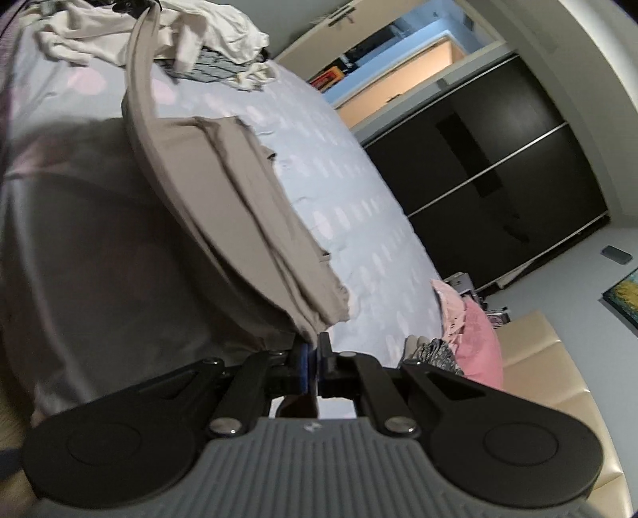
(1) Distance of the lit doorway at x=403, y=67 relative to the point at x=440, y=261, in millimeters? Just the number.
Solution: 2676
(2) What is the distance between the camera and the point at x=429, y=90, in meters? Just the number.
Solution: 2.14
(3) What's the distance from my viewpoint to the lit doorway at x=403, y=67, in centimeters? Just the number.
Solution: 316
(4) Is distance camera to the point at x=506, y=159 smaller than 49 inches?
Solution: Nope
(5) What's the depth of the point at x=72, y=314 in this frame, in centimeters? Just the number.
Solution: 19
